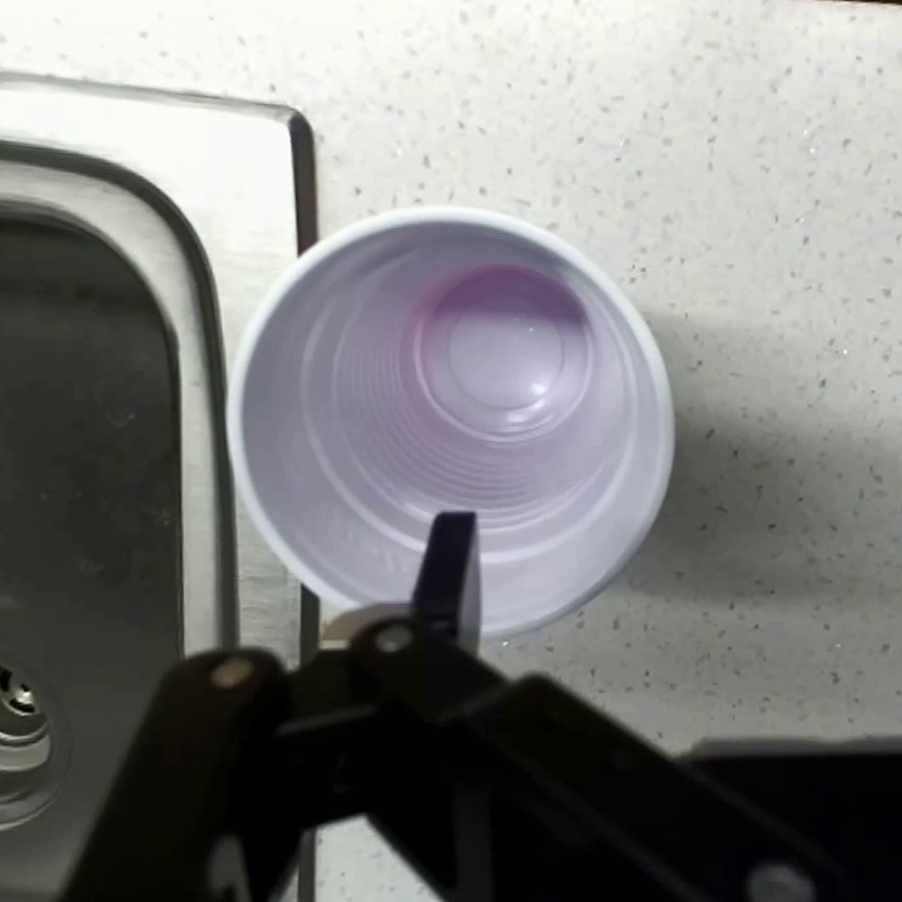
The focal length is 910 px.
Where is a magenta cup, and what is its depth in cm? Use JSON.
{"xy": [452, 377], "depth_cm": 30.6}
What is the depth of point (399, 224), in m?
0.178
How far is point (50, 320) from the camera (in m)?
0.437
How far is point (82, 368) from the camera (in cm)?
44.3
